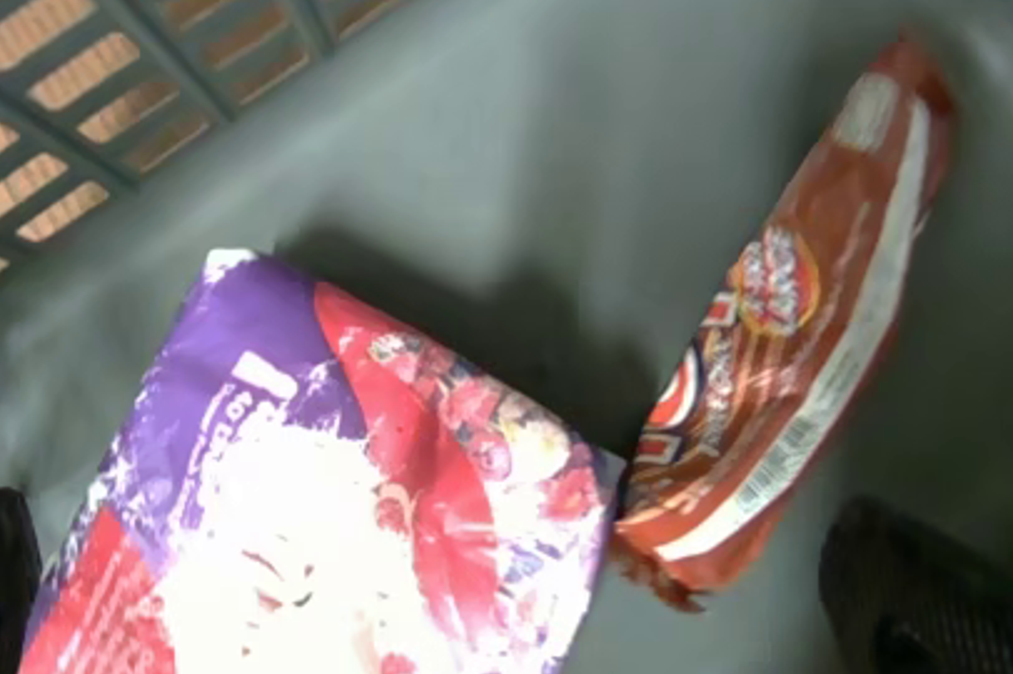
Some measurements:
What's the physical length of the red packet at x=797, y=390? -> Roughly 16.4 centimeters
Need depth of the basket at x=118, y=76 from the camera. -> Roughly 20.1 centimeters
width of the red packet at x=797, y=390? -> Roughly 4.5 centimeters
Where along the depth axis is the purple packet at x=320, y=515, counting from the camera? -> Roughly 18.4 centimeters
